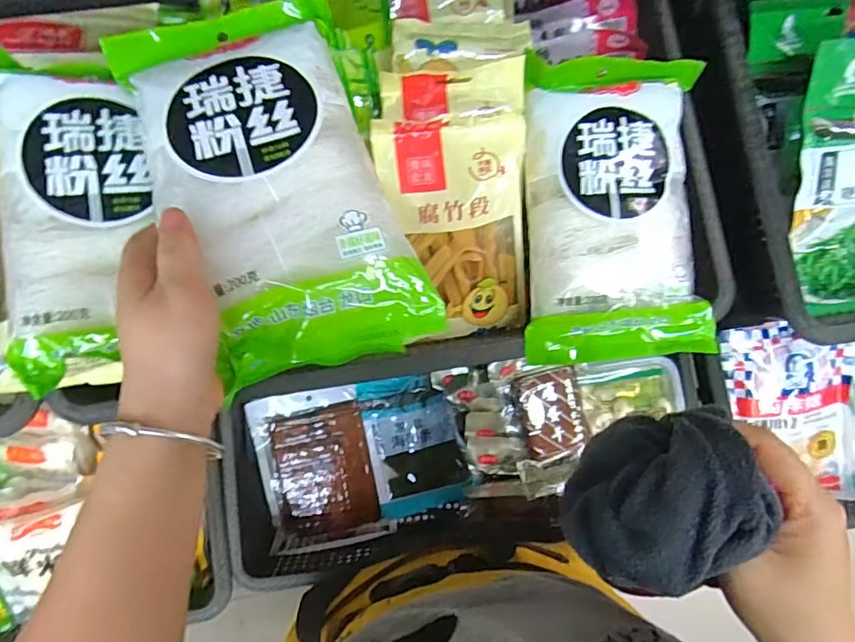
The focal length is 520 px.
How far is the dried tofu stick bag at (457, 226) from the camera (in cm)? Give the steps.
Endpoints: (438, 122), (438, 339)
True span ≈ 18.9 cm
Apparent span = 339 − 122 = 217 px
Distance = focal length × true span ÷ apparent span = 520 × 18.9 ÷ 217 = 45.3 cm
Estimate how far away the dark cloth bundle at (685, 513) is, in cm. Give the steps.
Endpoints: (560, 507), (782, 507)
True span ≈ 11.2 cm
Apparent span = 782 − 560 = 222 px
Distance = focal length × true span ÷ apparent span = 520 × 11.2 ÷ 222 = 26.2 cm
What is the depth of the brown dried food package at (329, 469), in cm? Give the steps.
Endpoints: (301, 391), (332, 548)
True span ≈ 21.0 cm
Apparent span = √((332 − 301)² + (548 − 391)²) = 160 px
Distance = focal length × true span ÷ apparent span = 520 × 21.0 ÷ 160 = 68.2 cm
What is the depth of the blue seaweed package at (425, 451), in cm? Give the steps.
Endpoints: (404, 389), (437, 508)
True span ≈ 16.3 cm
Apparent span = √((437 − 404)² + (508 − 389)²) = 123 px
Distance = focal length × true span ÷ apparent span = 520 × 16.3 ÷ 123 = 68.9 cm
